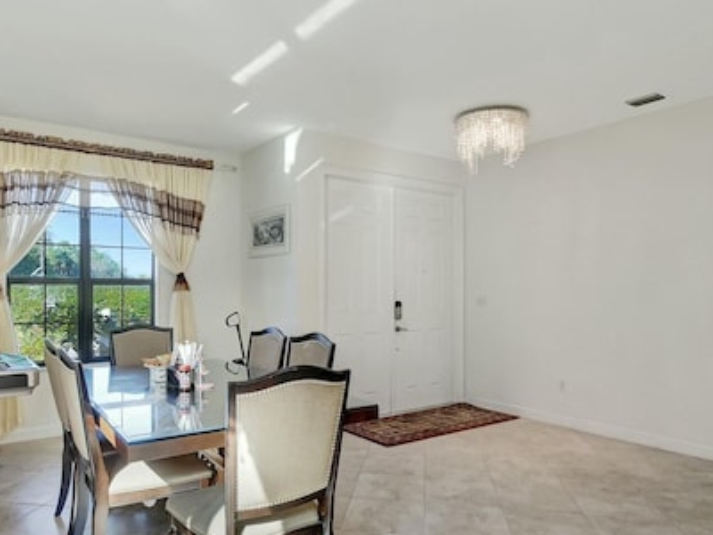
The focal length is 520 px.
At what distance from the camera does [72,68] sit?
3283 mm

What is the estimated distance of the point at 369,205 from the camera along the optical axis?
16.8ft

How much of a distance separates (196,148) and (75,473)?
344 cm

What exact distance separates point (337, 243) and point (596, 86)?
239 cm

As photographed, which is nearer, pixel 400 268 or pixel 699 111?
pixel 699 111

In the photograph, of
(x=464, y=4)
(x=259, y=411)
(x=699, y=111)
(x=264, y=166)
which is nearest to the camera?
(x=259, y=411)

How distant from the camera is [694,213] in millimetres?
4153

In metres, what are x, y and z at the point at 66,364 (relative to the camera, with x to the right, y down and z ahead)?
(-1.22, 0.41, 2.12)

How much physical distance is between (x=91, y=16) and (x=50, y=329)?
2.78 meters

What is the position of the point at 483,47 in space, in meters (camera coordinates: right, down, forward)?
(0.74, -1.29, 3.15)

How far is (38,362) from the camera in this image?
4.35 m

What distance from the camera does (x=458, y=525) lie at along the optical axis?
282cm

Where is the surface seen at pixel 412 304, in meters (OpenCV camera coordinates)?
(0.57, 0.38, 5.43)

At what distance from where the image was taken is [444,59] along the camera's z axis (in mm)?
3298

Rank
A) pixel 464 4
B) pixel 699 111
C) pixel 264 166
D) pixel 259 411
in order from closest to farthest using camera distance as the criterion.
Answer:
pixel 259 411 → pixel 464 4 → pixel 699 111 → pixel 264 166

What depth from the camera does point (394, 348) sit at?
17.2ft

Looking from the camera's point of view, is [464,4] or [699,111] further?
[699,111]

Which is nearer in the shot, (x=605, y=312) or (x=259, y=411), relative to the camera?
(x=259, y=411)

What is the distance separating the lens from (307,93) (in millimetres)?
3790

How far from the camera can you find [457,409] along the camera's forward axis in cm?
547

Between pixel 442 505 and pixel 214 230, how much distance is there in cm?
336

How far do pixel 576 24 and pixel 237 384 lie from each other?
2619mm

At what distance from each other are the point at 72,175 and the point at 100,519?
128 inches
